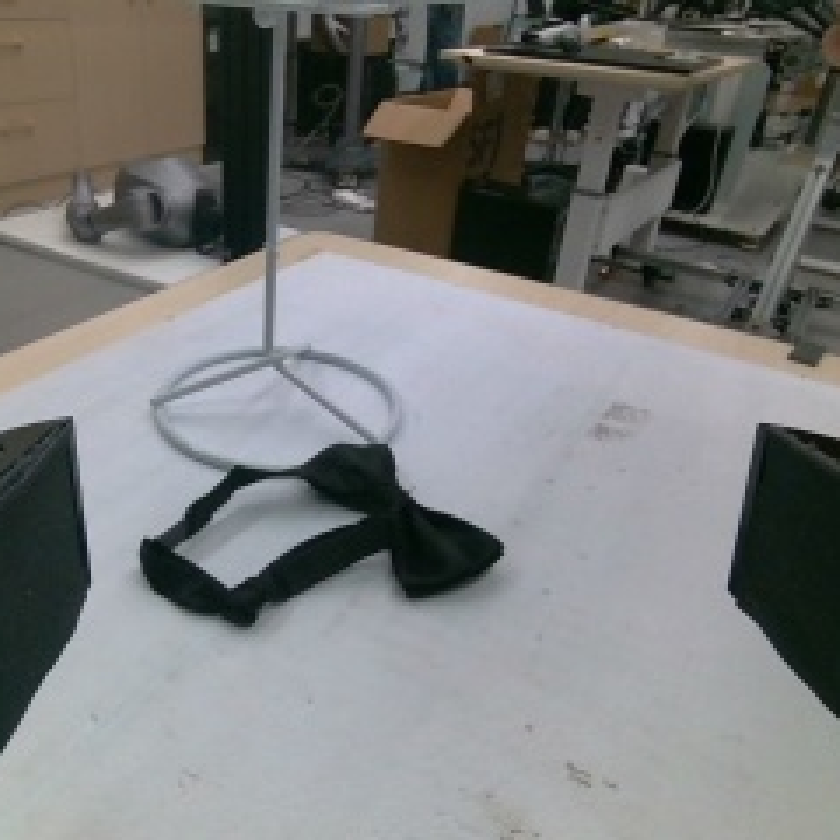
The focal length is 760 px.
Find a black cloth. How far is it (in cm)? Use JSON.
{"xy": [442, 551], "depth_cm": 31.3}
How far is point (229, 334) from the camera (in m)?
0.51
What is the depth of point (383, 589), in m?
0.31
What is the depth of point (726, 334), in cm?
60.3
